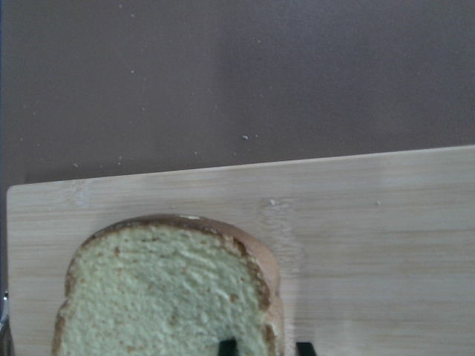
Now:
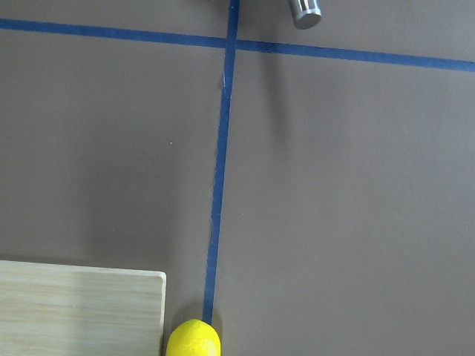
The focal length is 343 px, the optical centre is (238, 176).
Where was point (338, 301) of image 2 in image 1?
out of view
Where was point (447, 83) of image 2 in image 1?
out of view
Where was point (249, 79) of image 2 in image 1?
out of view
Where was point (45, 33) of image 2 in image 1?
out of view
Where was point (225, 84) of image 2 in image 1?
out of view
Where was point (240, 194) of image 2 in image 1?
out of view
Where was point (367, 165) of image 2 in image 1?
out of view
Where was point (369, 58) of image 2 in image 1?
out of view
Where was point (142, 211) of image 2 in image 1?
out of view
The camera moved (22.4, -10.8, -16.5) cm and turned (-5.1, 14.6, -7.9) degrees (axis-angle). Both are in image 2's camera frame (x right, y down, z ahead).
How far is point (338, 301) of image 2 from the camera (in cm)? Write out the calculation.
Same point in image 1: out of view, so can't triangulate
Depth by eye ≈ 35.8 cm
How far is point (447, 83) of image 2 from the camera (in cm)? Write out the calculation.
Same point in image 1: out of view, so can't triangulate
Depth by eye ≈ 35.6 cm
